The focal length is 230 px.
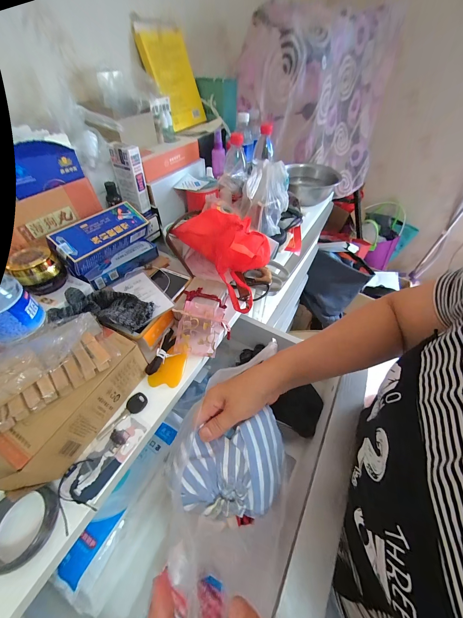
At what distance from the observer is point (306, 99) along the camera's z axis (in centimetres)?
67.5

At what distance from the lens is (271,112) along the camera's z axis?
2.282 ft

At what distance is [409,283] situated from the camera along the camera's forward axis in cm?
146.9

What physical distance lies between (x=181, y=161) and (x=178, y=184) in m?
0.056

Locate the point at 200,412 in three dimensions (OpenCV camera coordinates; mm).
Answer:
(-40, 132, 294)

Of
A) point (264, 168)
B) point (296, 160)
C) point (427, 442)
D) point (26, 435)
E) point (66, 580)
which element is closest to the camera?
point (427, 442)

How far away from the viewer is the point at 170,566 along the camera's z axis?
0.571ft

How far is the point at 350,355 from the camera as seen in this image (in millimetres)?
320

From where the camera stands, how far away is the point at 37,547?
9.20 inches

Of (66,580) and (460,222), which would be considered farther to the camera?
(460,222)

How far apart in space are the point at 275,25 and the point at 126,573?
3.671 feet

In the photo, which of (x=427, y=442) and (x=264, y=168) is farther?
(x=264, y=168)

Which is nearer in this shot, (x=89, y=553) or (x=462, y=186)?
(x=89, y=553)

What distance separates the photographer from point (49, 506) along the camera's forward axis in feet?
0.852

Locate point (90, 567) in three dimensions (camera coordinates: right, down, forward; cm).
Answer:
(-18.5, 33.9, 30.2)

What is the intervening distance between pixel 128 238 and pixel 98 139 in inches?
7.83

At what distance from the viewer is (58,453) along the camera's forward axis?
0.259 m

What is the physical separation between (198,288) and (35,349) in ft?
0.787

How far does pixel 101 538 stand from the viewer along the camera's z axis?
312 mm

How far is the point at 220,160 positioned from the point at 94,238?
1.344 ft

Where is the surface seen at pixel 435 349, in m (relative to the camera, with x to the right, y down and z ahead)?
(0.197, 0.039, 0.223)

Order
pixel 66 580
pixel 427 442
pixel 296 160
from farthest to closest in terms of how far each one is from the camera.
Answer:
pixel 296 160
pixel 66 580
pixel 427 442

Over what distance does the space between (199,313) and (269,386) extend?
0.518 feet
